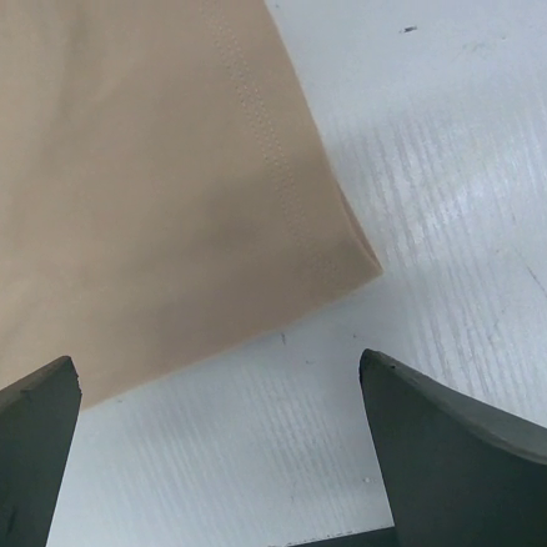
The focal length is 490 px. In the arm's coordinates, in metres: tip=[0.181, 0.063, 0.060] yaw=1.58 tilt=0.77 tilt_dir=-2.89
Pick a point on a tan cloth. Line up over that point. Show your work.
Tan cloth: pixel (90, 180)
Spot straight below the gripper: (248, 333)
Gap right in the image ≈ -0.066 m
Gap up in the image ≈ 0.063 m
Image right, in the arm's axes = (cos(yaw), sin(yaw)) = (cos(1.58), sin(1.58)) = (-0.009, 1.000)
Image up, in the arm's axes = (-sin(yaw), cos(yaw)) = (-1.000, -0.009)
Move = gap right × image right + gap up × image up = -0.066 × (-0.009, 1.000) + 0.063 × (-1.000, -0.009) = (-0.062, -0.067) m
New position = tip + move = (0.181, 0.063) + (-0.062, -0.067) = (0.119, -0.004) m
Distance to move = √((-0.062)² + (-0.067)²) = 0.091 m
Lined up before the move (within 0.02 m)? 0.091 ≥ 0.02, so no
